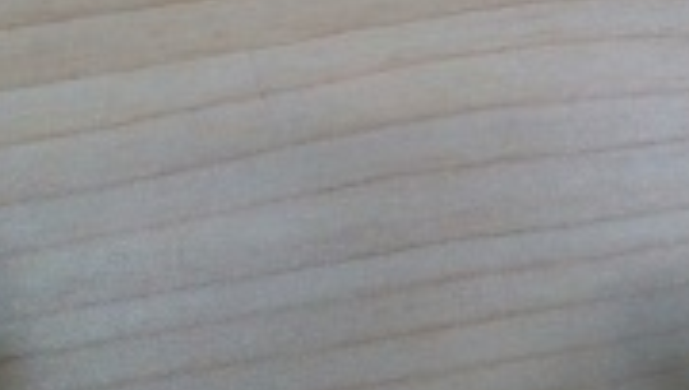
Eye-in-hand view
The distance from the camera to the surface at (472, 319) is 10 cm.
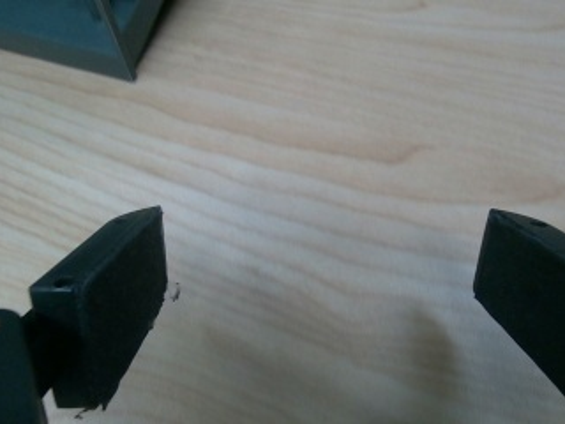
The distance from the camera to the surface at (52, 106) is 17 cm.
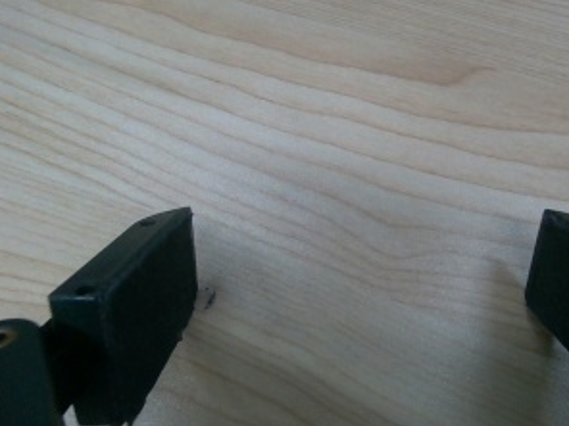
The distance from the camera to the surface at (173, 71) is 14 cm.
